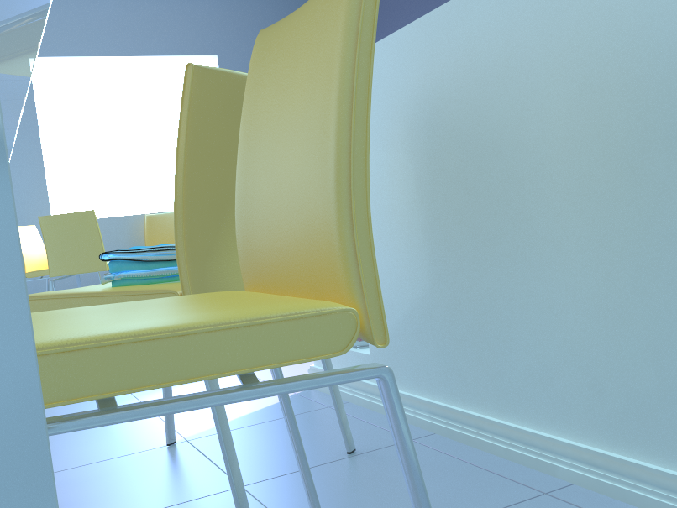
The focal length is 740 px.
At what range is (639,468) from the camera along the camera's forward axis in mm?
1018

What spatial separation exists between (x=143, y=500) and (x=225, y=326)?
86 centimetres

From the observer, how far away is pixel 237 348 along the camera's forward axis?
0.58 m

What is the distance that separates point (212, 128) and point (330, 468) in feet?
2.11

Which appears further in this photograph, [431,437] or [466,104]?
[431,437]

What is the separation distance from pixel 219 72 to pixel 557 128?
51 centimetres

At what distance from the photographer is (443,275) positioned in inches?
55.8

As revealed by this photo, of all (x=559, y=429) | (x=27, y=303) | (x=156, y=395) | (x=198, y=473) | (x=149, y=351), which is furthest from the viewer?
(x=156, y=395)

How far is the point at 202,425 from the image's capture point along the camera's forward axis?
179 centimetres

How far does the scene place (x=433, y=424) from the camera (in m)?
1.49

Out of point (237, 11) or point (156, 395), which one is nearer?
point (156, 395)

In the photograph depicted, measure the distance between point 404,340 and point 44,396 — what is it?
112 cm

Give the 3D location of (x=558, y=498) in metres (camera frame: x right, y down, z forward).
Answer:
(0.32, 0.36, 1.09)

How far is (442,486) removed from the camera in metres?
1.20

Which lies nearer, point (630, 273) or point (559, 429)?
point (630, 273)

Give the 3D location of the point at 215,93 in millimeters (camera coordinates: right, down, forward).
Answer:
(-186, -243, 1133)

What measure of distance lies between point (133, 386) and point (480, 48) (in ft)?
2.95

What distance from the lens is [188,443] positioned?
1639 mm

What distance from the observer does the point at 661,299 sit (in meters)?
0.96

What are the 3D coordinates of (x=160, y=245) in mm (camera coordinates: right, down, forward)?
(-330, -15, 1388)

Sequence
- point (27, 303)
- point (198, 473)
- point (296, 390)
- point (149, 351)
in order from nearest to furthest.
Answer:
point (27, 303) → point (149, 351) → point (296, 390) → point (198, 473)

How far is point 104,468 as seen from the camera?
1531 mm

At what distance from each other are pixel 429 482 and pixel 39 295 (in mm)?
727
